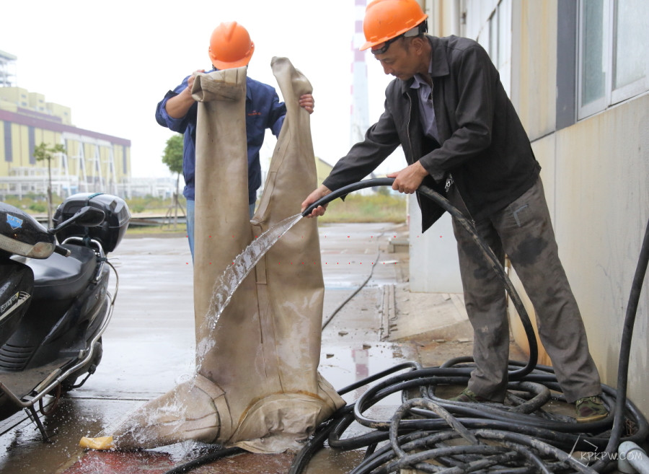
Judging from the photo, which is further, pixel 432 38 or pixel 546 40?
pixel 546 40

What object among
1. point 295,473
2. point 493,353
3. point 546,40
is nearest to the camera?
point 295,473

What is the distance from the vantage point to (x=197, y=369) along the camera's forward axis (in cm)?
269

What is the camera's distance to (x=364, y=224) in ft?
91.2

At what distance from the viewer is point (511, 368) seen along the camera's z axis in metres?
3.00

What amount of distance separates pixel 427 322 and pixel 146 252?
9650 mm

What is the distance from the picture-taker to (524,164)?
246 centimetres

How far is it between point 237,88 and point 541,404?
1.90 m

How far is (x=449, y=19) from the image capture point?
7305 millimetres

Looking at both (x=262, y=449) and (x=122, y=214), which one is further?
(x=122, y=214)

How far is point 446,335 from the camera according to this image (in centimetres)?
458

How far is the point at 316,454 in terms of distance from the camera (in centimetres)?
251

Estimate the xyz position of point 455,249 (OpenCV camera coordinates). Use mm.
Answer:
(1388, 130, 6152)

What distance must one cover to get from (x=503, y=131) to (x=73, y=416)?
260cm

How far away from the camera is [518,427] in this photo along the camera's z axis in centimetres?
209

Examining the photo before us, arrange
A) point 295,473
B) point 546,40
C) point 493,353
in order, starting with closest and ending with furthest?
point 295,473
point 493,353
point 546,40

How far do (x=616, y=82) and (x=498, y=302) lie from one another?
1.19 m

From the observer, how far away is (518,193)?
2445mm

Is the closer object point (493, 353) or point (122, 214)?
point (493, 353)

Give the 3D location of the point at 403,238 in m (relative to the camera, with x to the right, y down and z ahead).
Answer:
(2.00, 0.04, 14.66)

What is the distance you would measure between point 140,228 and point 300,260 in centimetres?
2309

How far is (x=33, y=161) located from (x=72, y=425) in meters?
85.8

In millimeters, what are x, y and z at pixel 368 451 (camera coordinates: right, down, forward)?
(183, 898, 2434)
